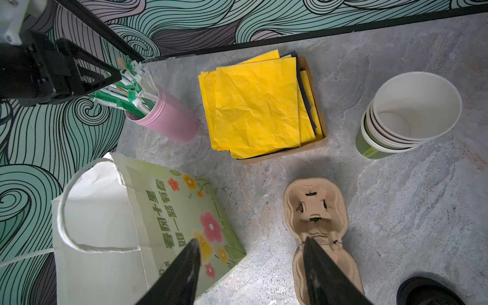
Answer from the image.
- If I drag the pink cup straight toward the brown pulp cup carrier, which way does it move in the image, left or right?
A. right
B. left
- A. right
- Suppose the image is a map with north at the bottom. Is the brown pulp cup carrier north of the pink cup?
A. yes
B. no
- A. yes
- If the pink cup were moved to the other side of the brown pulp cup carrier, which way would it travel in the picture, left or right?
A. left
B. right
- B. right
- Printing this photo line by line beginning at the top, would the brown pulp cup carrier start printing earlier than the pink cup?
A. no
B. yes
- A. no
